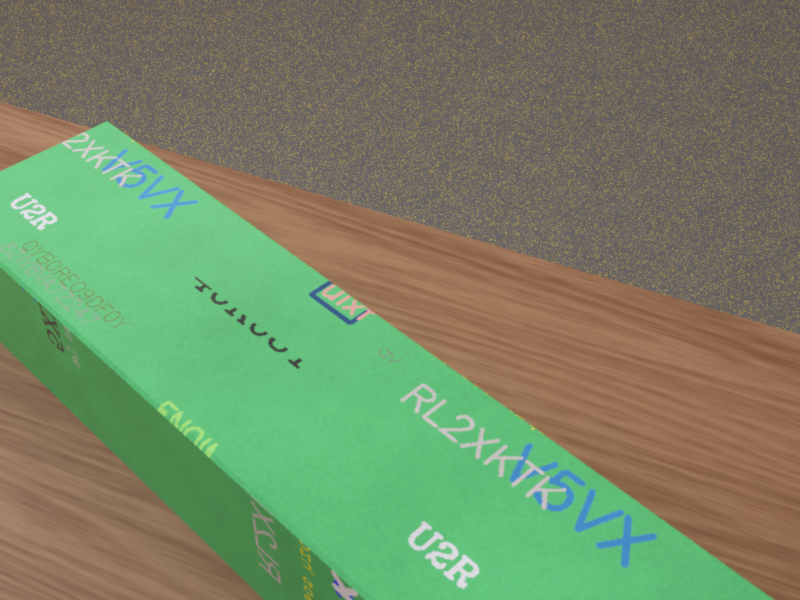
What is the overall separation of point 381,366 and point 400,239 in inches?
3.52

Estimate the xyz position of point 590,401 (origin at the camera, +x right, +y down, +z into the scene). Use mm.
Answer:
(45, 24, 264)

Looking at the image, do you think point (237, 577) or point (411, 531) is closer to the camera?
point (411, 531)

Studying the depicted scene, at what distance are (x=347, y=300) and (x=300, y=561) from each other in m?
0.060

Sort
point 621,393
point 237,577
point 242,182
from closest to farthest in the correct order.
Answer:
point 237,577, point 621,393, point 242,182

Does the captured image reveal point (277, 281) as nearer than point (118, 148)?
Yes

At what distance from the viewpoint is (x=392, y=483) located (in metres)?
0.201

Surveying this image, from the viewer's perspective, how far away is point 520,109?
1.805 m

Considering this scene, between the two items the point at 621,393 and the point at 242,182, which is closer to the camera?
the point at 621,393

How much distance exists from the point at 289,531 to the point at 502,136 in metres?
1.593

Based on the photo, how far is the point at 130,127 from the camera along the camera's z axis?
175.8 centimetres

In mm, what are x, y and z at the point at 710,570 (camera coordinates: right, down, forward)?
(52, 45, 188)

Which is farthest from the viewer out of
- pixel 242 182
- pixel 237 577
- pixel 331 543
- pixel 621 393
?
pixel 242 182

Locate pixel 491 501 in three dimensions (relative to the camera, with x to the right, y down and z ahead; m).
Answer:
(0.016, 0.036, 0.198)

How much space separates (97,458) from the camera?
250 millimetres

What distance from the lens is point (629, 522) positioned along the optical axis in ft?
0.641

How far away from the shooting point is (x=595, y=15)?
202.7 cm

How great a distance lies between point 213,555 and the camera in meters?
0.232

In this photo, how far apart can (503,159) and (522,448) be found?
152.4 centimetres

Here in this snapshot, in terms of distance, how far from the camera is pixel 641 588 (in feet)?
0.609

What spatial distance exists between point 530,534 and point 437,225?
4.607ft

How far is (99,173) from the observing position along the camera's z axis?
0.267m

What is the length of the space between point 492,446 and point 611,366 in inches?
2.92
